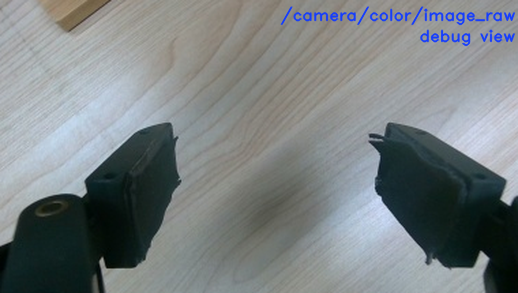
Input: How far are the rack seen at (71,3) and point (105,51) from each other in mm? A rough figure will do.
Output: 31 mm
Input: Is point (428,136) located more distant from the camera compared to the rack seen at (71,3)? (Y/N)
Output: N
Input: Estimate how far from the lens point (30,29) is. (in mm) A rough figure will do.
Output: 181 mm
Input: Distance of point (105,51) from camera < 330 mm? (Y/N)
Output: Y
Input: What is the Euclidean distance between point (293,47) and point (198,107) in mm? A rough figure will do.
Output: 66 mm
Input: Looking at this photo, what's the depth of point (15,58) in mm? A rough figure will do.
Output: 178 mm
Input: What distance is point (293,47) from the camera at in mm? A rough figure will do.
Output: 173 mm
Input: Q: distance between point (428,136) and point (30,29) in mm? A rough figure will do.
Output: 224 mm
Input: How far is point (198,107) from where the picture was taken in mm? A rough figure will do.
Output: 170 mm
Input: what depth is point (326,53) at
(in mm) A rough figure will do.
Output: 172 mm
